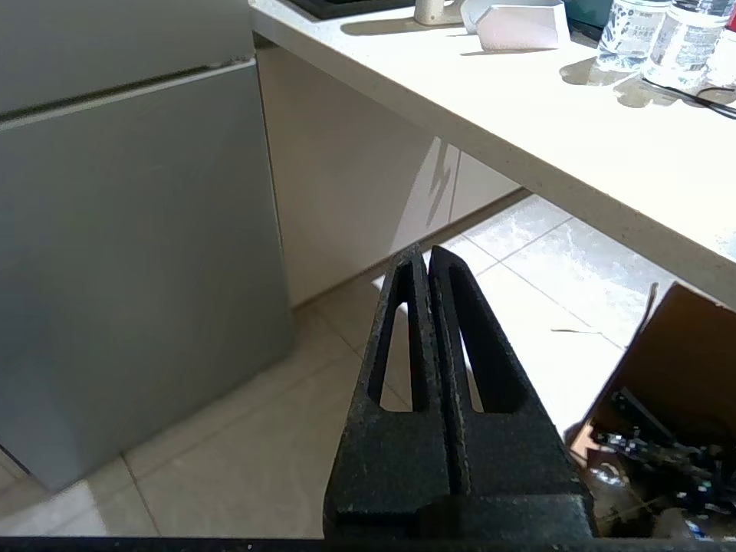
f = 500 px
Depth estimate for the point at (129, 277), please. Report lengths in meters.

It's roughly 0.86 meters from the lens.

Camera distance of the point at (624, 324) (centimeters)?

The point at (624, 324) sits about 145 centimeters away.

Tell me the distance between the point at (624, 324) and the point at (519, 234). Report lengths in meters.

Roughly 0.44 meters in a straight line.

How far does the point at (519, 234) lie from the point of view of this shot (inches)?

I'd say 66 inches.

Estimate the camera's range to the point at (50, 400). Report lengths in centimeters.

Looks like 89 centimeters.

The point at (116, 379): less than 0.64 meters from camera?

no

